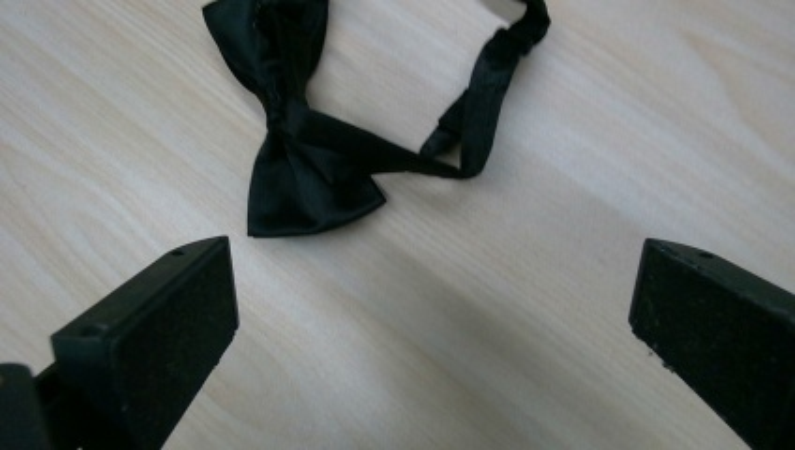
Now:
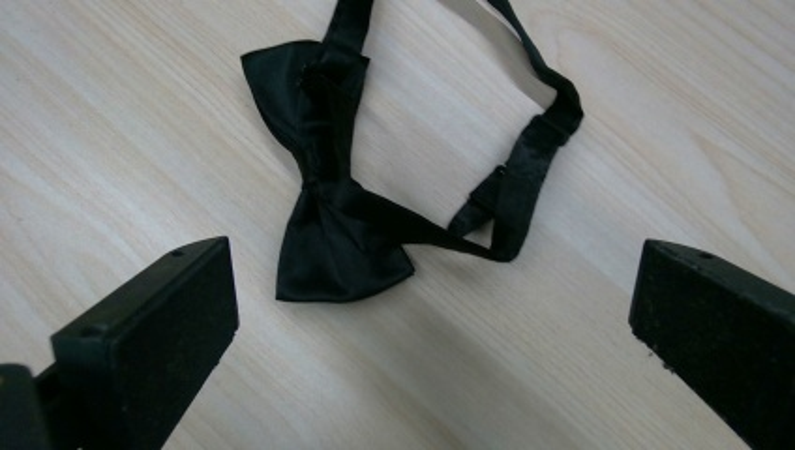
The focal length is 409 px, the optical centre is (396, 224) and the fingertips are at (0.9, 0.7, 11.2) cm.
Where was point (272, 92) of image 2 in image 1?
[234, 39]
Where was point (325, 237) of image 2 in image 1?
[293, 173]
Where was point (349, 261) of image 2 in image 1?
[318, 194]
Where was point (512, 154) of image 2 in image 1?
[474, 71]
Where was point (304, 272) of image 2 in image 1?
[273, 208]
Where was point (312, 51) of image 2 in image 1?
out of view
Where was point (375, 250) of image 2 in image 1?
[344, 182]
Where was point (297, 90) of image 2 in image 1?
[254, 32]
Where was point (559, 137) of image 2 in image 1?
[522, 46]
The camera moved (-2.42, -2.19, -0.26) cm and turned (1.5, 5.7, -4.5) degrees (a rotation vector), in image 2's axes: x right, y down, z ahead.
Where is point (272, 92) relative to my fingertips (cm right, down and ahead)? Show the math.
Same point in image 1: (234, 39)
Lens distortion: small
With the camera's turn undone = (234, 39) rotated by (-1.5, -5.7, 4.5) degrees = (203, 30)
Disparity in x = 203 − 272 = -69 px
Pixels from centre = 203 − 396 = -193 px
Depth = (focal length × move right − pixels from centre × move ahead) ÷ disparity = (409 × (-2.42) − (-193) × (-0.26)) ÷ (-69) = (-989.78 − 50.18) ÷ (-69) = -1039.96 ÷ (-69) = 15.1 cm
Right of the camera = (x − centre x) × depth ÷ focal length = (272 − 396) × 15.1 ÷ 409 = -4.6 cm
Down from the camera = (y − centre y) × depth ÷ focal length = (92 − 224) × 15.1 ÷ 409 = -4.9 cm
From the fingertips = (right, down, depth) − fingertips = (-4.6, -4.9, 15.1) − (0.9, 0.7, 11.2) = (-5.5, -5.6, 3.9) cm
Between the fingers? no
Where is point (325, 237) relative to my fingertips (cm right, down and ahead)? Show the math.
Same point in image 1: (293, 173)
Lens distortion: small
With the camera's turn undone = (293, 173) rotated by (-1.5, -5.7, 4.5) degrees = (253, 173)
Disparity in x = 253 − 325 = -72 px
Pixels from centre = 253 − 396 = -143 px
Depth = (focal length × move right − pixels from centre × move ahead) ÷ disparity = (409 × (-2.42) − (-143) × (-0.26)) ÷ (-72) = (-989.78 − 37.18) ÷ (-72) = -1026.96 ÷ (-72) = 14.3 cm
Right of the camera = (x − centre x) × depth ÷ focal length = (325 − 396) × 14.3 ÷ 409 = -2.5 cm
Down from the camera = (y − centre y) × depth ÷ focal length = (237 − 224) × 14.3 ÷ 409 = 0.5 cm
From the fingertips = (right, down, depth) − fingertips = (-2.5, 0.5, 14.3) − (0.9, 0.7, 11.2) = (-3.4, -0.2, 3.1) cm
Between the fingers? no
